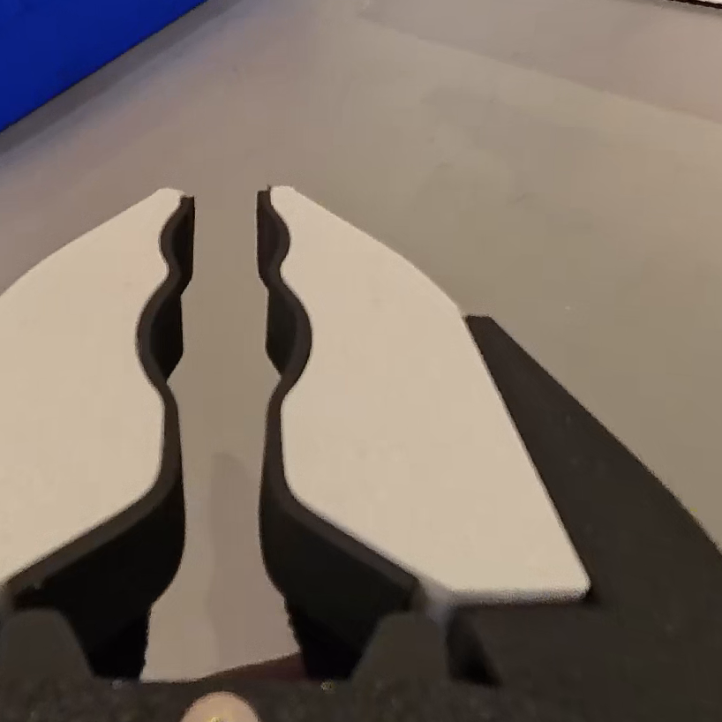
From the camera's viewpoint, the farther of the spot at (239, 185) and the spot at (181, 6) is the spot at (181, 6).
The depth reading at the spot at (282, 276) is 0.10 m.
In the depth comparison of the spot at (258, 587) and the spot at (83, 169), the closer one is the spot at (258, 587).
